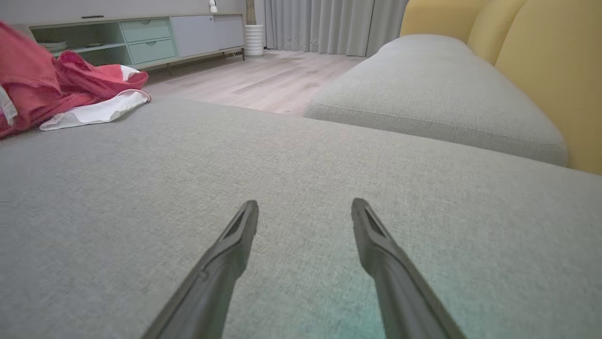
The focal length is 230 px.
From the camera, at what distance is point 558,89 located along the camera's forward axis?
526mm

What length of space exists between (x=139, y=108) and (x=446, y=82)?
0.684m

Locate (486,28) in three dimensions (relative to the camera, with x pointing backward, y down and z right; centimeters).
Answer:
(-139.5, -100.6, 116.7)

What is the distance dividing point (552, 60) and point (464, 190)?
770 mm

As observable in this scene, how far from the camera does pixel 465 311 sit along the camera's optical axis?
118mm

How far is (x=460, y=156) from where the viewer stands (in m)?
0.255

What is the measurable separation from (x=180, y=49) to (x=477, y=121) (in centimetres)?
250.9

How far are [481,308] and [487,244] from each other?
0.165 feet

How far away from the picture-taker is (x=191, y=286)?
6.5 cm

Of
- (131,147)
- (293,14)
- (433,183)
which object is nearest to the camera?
(433,183)

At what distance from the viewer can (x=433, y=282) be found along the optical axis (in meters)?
0.130

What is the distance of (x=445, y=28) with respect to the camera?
83.24 inches

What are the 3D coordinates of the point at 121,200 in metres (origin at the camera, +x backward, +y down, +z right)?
(-0.187, 0.010, -0.148)

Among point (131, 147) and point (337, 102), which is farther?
point (337, 102)

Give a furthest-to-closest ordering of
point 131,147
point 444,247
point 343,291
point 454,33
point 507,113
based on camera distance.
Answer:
point 454,33 → point 507,113 → point 131,147 → point 444,247 → point 343,291

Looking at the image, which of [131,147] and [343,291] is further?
[131,147]

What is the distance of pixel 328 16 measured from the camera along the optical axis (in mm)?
3246

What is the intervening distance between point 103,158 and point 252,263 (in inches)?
8.74

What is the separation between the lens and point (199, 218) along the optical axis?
16.9 centimetres

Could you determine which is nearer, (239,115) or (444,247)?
(444,247)

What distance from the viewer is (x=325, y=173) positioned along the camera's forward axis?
213mm

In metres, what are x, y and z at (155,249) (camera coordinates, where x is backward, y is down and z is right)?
(-0.150, 0.040, -0.096)

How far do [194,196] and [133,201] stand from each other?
5.0 cm
